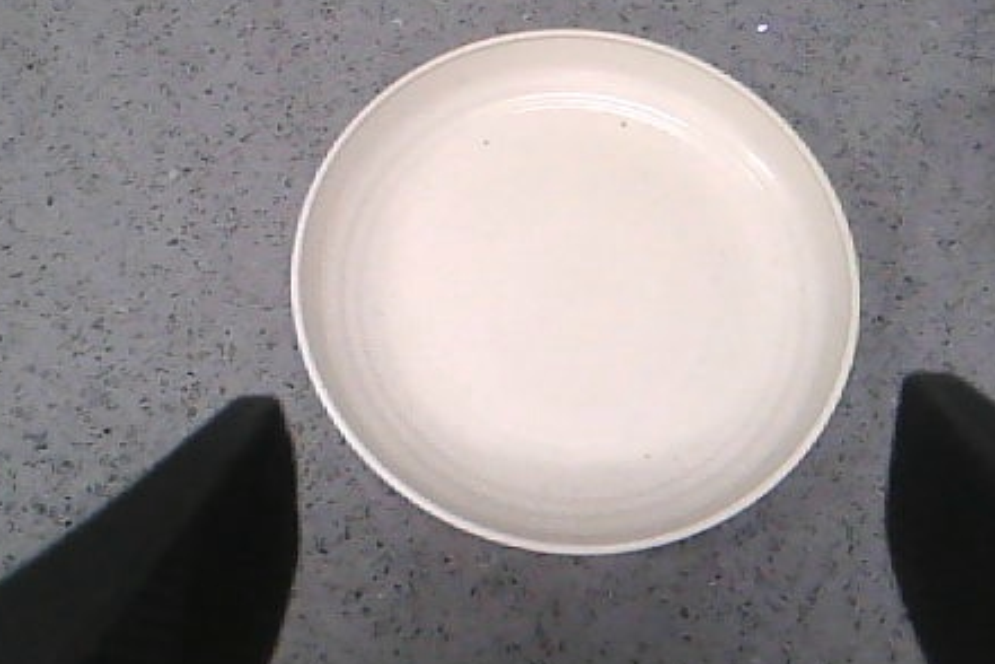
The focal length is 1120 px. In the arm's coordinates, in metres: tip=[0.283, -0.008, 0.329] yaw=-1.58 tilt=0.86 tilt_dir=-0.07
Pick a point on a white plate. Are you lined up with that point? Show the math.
White plate: pixel (574, 272)
Going straight down, the gripper lands at: (507, 657)
Gap right in the image: about 0.019 m
Gap up in the image: about 0.126 m
Image right, in the arm's axes = (cos(yaw), sin(yaw)) = (cos(-1.58), sin(-1.58)) = (-0.009, -1.000)
Image up, in the arm's axes = (-sin(yaw), cos(yaw)) = (1.000, -0.009)
Move = gap right * image right + gap up * image up = 0.019 * (-0.009, -1.000) + 0.126 * (1.000, -0.009) = (0.126, -0.020) m
Target = tip + move = (0.283, -0.008) + (0.126, -0.020) = (0.409, -0.028) m
Distance to move = sqrt(0.126^2 + (-0.020)^2) = 0.128 m
Lined up (within 0.02 m)? 0.128 >= 0.02, so no
